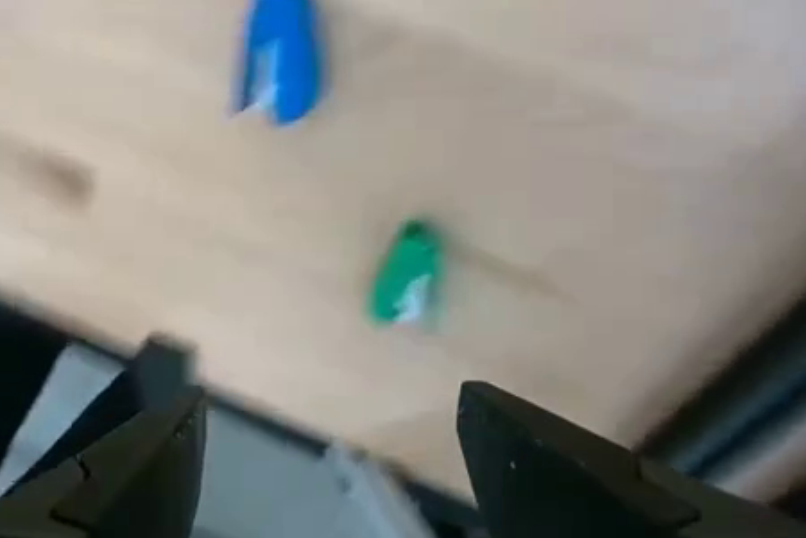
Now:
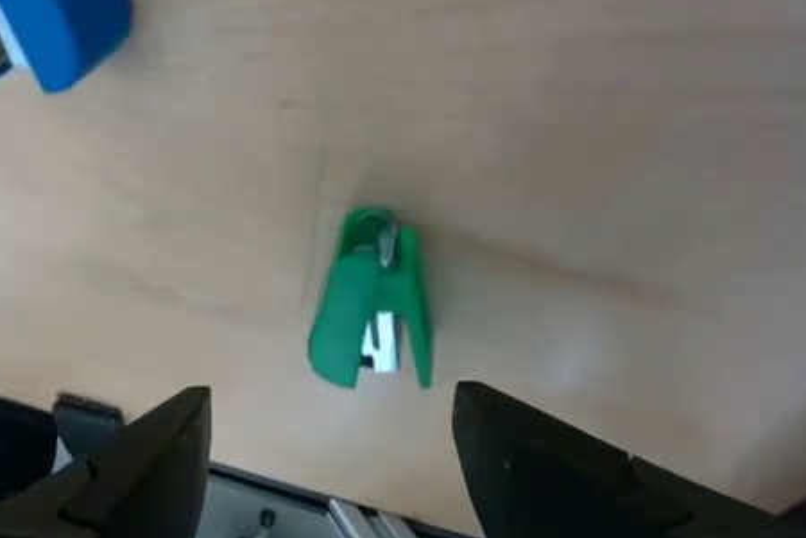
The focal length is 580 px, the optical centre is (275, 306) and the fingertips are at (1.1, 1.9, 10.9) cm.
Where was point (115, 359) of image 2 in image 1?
[210, 303]
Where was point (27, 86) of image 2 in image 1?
[256, 119]
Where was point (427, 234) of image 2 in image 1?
[449, 242]
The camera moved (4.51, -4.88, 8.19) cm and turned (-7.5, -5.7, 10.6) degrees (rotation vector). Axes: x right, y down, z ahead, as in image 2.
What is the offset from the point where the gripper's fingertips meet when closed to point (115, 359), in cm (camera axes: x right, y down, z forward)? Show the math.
Match in image 1: (210, 303)
Lens distortion: small
With the camera's turn undone = (210, 303) rotated by (7.5, 5.7, -10.6) degrees = (261, 234)
Parallax in x = 261 - 115 = 146 px
Pixels from centre = 261 - 275 = -14 px
Depth = (focal length × move right - pixels from centre × move ahead) / parallax = (580 × 4.51 - (-14) × 8.19) / 146 = (2615.8 - (-114.66)) / 146 = 2730.46 / 146 = 18.7 cm
Right of the camera = (x - centre x) × depth / focal length = (115 - 275) × 18.7 / 580 = -5.2 cm
Down from the camera = (y - centre y) × depth / focal length = (359 - 306) × 18.7 / 580 = 1.7 cm
Offset = (right, down, depth) - fingertips = (-5.2, 1.7, 18.7) - (1.1, 1.9, 10.9) = (-6.3, -0.2, 7.8) cm
Is that point where the fingertips would close? no
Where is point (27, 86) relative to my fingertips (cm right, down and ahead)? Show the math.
Match in image 1: (256, 119)
Lens distortion: small
With the camera's turn undone = (256, 119) rotated by (7.5, 5.7, -10.6) degrees = (271, 33)
Parallax in x = 271 - 27 = 244 px
Pixels from centre = 271 - 275 = -4 px
Depth = (focal length × move right - pixels from centre × move ahead) / parallax = (580 × 4.51 - (-4) × 8.19) / 244 = (2615.8 - (-32.76)) / 244 = 2648.56 / 244 = 10.9 cm
Right of the camera = (x - centre x) × depth / focal length = (27 - 275) × 10.9 / 580 = -4.7 cm
Down from the camera = (y - centre y) × depth / focal length = (86 - 306) × 10.9 / 580 = -4.1 cm
Offset = (right, down, depth) - fingertips = (-4.7, -4.1, 10.9) - (1.1, 1.9, 10.9) = (-5.8, -6.0, 0.0) cm
Is that point where the fingertips would close? no
